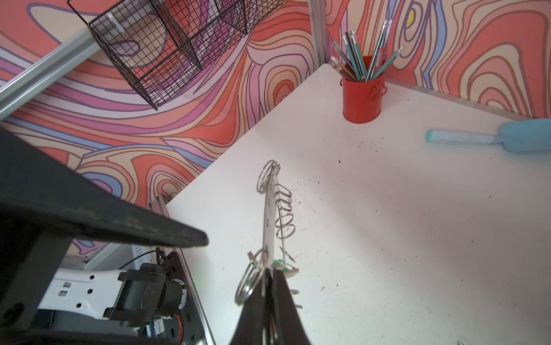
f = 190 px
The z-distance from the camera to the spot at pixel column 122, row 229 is 0.07 m.
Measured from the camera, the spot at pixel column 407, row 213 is 0.36 m away.
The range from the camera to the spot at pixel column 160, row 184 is 0.61 m.
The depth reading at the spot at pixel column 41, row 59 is 0.35 m.
